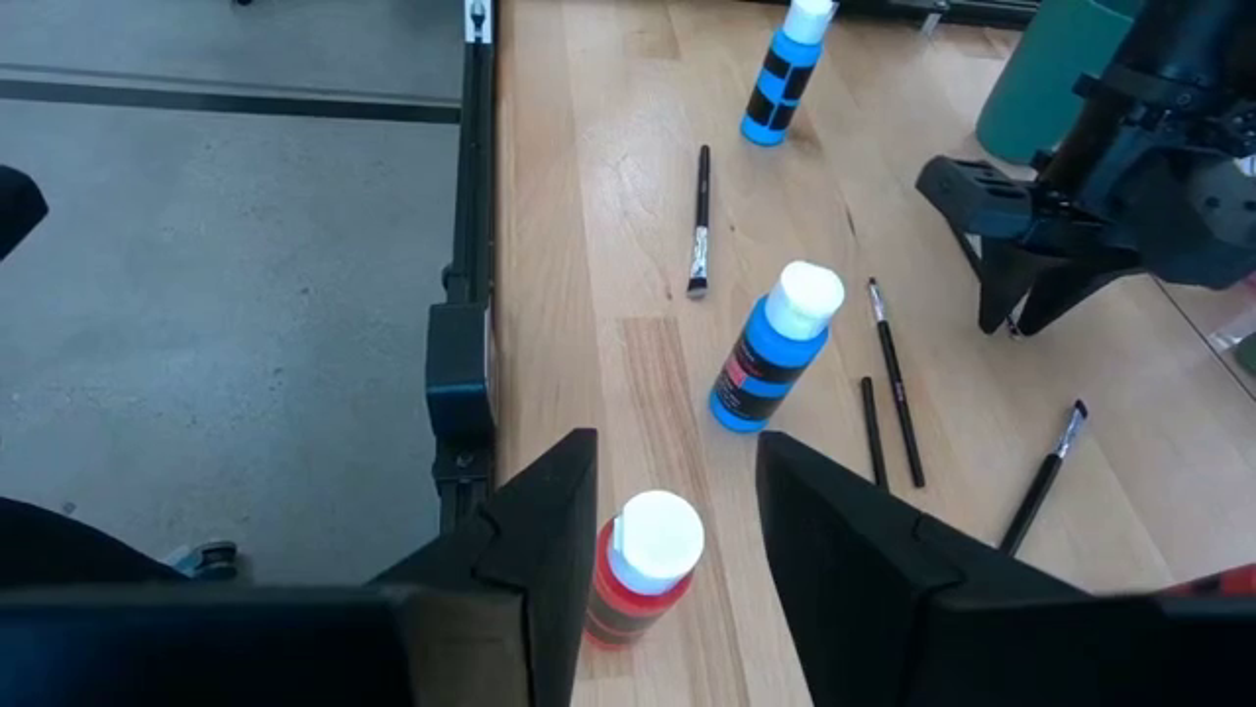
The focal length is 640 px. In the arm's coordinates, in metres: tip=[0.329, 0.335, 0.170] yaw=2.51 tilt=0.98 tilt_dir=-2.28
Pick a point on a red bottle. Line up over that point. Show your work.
Red bottle: at (644, 564)
Where the gripper would land: (616, 615)
Error right in the image ≈ 0.005 m
Error up in the image ≈ 0.007 m
Image right, in the arm's axes = (cos(yaw), sin(yaw)) = (cos(2.51), sin(2.51)) = (-0.807, 0.590)
Image up, in the arm's axes = (-sin(yaw), cos(yaw)) = (-0.590, -0.807)
Move = error right × image right + error up × image up = 0.005 × (-0.807, 0.590) + 0.007 × (-0.590, -0.807) = (-0.008, -0.003) m
New position = tip + move = (0.329, 0.335) + (-0.008, -0.003) = (0.321, 0.332) m
Length of the move = √((-0.008)² + (-0.003)²) = 0.009 m
Lined up before the move (within 0.02 m)? 0.009 < 0.02, so yes
